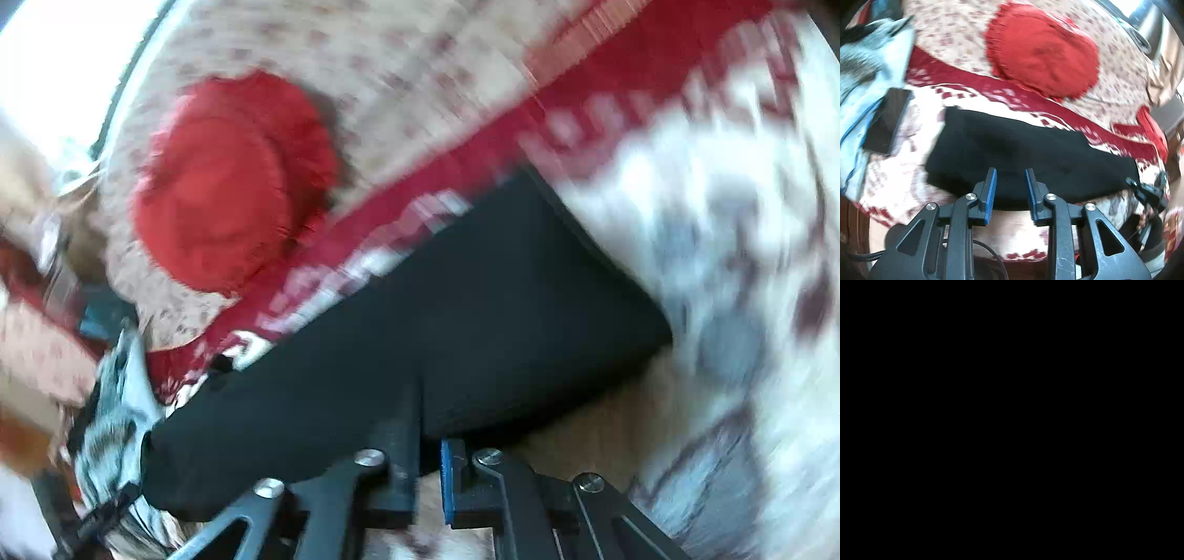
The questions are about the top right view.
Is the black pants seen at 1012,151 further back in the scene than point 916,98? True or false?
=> False
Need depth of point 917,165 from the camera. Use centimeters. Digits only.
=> 16.3
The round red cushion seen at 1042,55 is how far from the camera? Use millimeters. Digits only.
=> 330
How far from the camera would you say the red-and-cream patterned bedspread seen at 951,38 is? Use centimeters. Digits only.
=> 35.7
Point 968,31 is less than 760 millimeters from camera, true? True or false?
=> True
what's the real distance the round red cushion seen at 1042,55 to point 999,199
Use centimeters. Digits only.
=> 38.7
